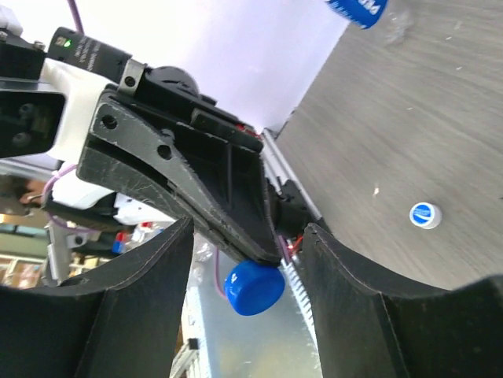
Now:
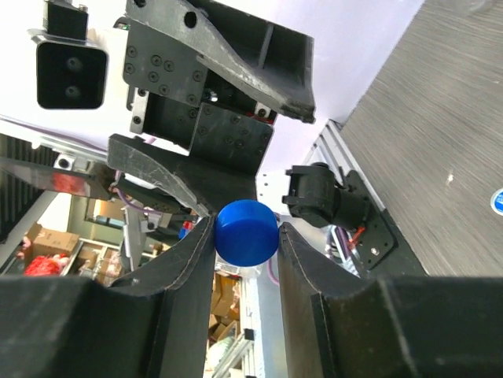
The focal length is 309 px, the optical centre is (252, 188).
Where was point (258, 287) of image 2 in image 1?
[200, 295]
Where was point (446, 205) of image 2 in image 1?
[374, 215]
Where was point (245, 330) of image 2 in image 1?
[189, 340]
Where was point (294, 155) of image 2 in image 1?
hidden
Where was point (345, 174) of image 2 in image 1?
[282, 184]
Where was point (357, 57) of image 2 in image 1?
[289, 70]
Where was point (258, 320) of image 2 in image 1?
[202, 329]
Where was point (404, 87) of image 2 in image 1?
[333, 104]
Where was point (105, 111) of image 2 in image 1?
hidden
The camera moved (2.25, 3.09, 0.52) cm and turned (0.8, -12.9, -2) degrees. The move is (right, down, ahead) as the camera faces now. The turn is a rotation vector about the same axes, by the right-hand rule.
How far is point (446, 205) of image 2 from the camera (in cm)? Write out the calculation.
In image 1: (374, 215)
Lens distortion: small
Corrected for the turn = (374, 215) rotated by (-0.8, 12.9, 2) degrees = (463, 229)
Disparity in y = 229 - 205 = 24 px
Pixels from centre = 229 - 188 = 41 px
Depth = (focal length · move down - pixels from centre · move ahead) / disparity = (309 · 3.09 - 41 · 0.52) / 24 = (954.81 - 21.32) / 24 = 933.49 / 24 = 38.9 cm
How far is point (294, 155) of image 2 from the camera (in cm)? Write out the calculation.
In image 1: hidden, so can't triangulate
Depth ≈ 82.0 cm
